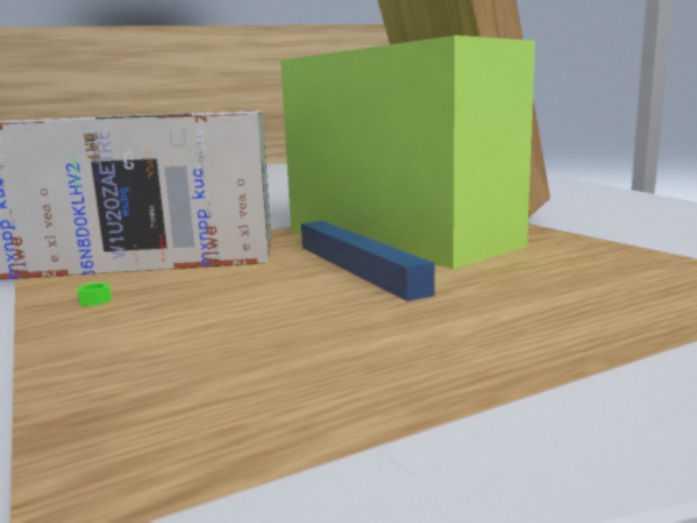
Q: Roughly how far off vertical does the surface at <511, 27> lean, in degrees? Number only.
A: 0
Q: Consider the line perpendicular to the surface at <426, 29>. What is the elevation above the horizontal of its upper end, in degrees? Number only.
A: 21
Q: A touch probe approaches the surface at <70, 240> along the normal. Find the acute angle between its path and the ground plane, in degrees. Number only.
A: 0
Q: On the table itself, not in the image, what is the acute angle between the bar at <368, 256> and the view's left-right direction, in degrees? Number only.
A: 64
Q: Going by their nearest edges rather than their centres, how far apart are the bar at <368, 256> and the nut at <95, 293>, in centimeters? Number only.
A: 10.9
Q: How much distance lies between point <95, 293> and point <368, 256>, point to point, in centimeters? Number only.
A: 12.0
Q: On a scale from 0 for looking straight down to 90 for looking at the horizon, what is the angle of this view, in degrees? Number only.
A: 76
